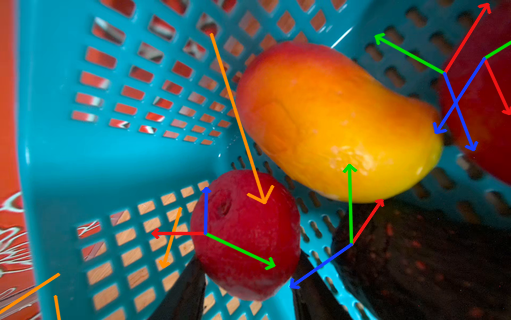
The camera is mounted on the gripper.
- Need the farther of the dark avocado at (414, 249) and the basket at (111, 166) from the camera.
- The basket.
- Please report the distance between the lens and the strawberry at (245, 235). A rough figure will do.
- 3 inches.
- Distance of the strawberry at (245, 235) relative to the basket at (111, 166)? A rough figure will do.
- 3 inches.
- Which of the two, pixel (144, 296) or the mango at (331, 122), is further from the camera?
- Pixel (144, 296).
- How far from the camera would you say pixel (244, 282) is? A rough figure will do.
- 3 inches.
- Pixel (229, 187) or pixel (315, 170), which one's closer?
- Pixel (315, 170).
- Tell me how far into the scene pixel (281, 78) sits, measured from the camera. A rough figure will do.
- 3 inches.
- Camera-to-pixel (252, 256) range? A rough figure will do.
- 3 inches.
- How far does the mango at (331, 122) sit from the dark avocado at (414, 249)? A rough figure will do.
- 2 inches.
